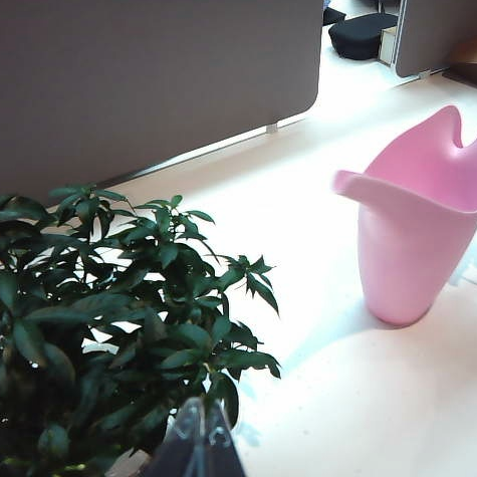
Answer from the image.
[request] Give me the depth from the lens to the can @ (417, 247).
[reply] 17.1 inches.
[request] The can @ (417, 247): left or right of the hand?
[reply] Right.
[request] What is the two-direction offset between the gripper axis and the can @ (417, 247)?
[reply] Right 6.5 inches, then down 5.5 inches.
